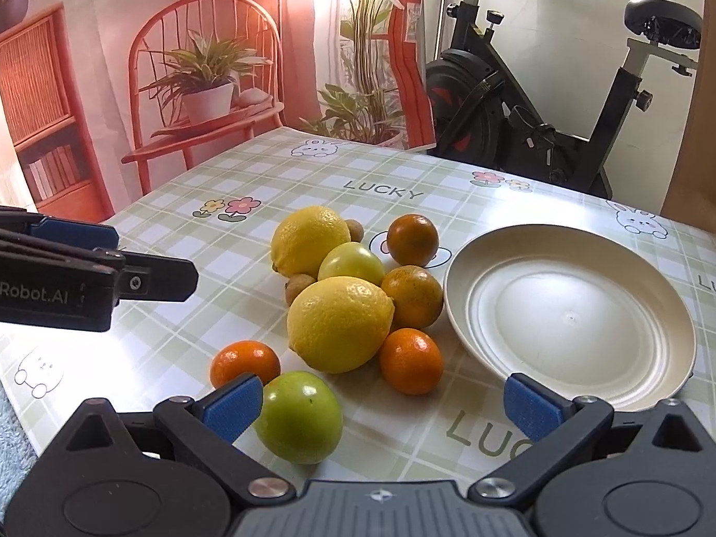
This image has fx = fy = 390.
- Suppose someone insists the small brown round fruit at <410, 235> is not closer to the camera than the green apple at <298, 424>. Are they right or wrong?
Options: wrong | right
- right
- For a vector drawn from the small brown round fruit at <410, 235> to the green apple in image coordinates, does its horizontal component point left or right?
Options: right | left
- left
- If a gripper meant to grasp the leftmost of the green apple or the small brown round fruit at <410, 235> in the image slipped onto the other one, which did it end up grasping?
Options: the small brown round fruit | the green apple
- the small brown round fruit
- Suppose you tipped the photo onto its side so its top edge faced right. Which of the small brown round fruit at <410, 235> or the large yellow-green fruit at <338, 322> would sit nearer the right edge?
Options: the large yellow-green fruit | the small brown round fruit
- the small brown round fruit
